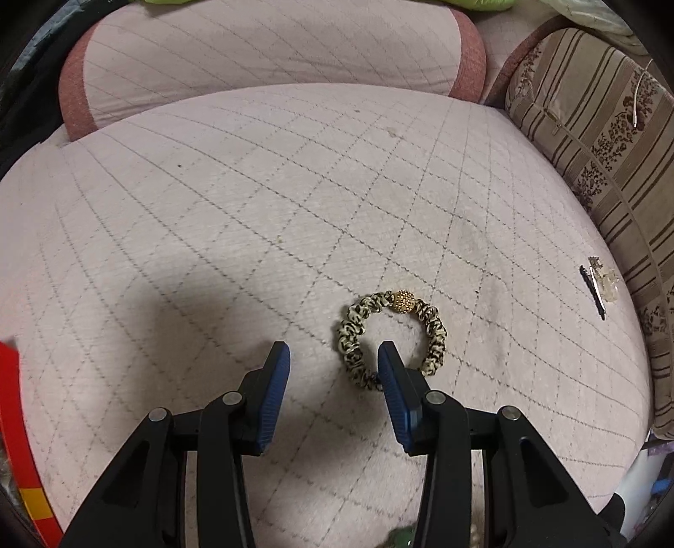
**How far into the scene is the spot at pixel (372, 310), counting from the camera?
a) 25 centimeters
b) 14 centimeters**
b)

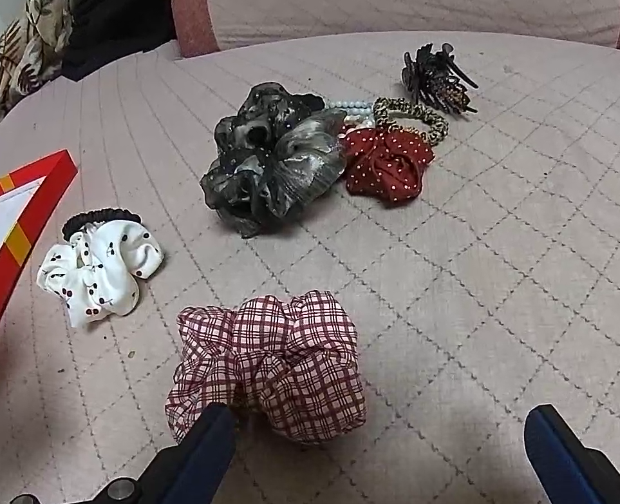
**How far into the scene is the spot at pixel (464, 9), counting from the camera?
a) 45 centimeters
b) 26 centimeters**
a)

